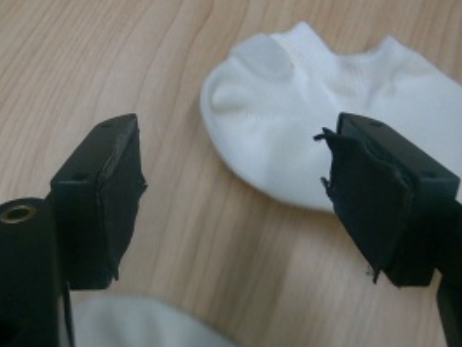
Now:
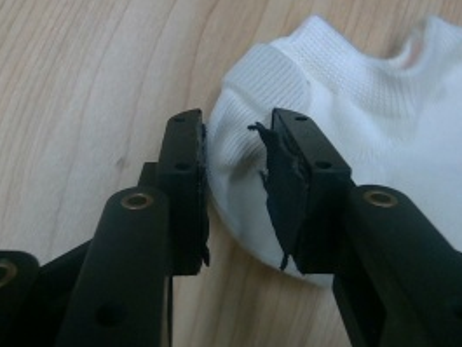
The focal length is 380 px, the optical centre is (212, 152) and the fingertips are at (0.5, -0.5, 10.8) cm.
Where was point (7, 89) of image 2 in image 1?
[40, 81]
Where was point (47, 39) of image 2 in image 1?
[73, 46]
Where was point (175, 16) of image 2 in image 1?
[171, 33]
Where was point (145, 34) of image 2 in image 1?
[148, 44]
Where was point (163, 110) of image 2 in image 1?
[159, 98]
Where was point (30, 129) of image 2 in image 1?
[56, 110]
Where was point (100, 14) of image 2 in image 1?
[114, 30]
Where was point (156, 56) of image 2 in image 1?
[155, 60]
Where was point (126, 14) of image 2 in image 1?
[134, 30]
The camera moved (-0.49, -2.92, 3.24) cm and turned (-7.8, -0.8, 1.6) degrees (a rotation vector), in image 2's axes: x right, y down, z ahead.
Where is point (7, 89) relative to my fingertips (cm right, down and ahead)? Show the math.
Match in image 1: (40, 81)
Lens distortion: small
Corrected for the turn = (40, 81) rotated by (7.8, 0.8, -1.6) degrees = (38, 31)
Parallax in y = 31 − 89 = -58 px
Pixels from centre = 31 − 152 = -121 px
Depth = (focal length × move down − pixels from centre × move ahead) / parallax = (380 × (-2.92) − (-121) × 3.24) / (-58) = (-1109.6 − (-392.04)) / (-58) = -717.56 / (-58) = 12.4 cm
Right of the camera = (x − centre x) × depth / focal length = (7 − 212) × 12.4 / 380 = -6.7 cm
Down from the camera = (y − centre y) × depth / focal length = (89 − 152) × 12.4 / 380 = -2.1 cm
From the fingertips = (right, down, depth) − fingertips = (-6.7, -2.1, 12.4) − (0.5, -0.5, 10.8) = (-7.2, -1.6, 1.6) cm
Between the fingers? no
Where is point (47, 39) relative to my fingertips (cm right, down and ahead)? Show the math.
Match in image 1: (73, 46)
Lens distortion: small
Corrected for the turn = (73, 46) rotated by (7.8, 0.8, -1.6) degrees = (69, -7)
Parallax in y = -7 − 39 = -46 px
Pixels from centre = -7 − 152 = -159 px
Depth = (focal length × move down − pixels from centre × move ahead) / parallax = (380 × (-2.92) − (-159) × 3.24) / (-46) = (-1109.6 − (-515.16)) / (-46) = -594.44 / (-46) = 12.9 cm
Right of the camera = (x − centre x) × depth / focal length = (47 − 212) × 12.9 / 380 = -5.6 cm
Down from the camera = (y − centre y) × depth / focal length = (39 − 152) × 12.9 / 380 = -3.8 cm
From the fingertips = (right, down, depth) − fingertips = (-5.6, -3.8, 12.9) − (0.5, -0.5, 10.8) = (-6.1, -3.3, 2.1) cm
Between the fingers? no
